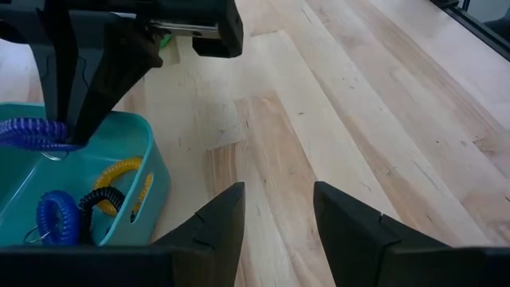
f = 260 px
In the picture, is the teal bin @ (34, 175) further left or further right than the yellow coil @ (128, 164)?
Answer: left
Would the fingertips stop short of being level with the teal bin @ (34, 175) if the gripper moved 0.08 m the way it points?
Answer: yes
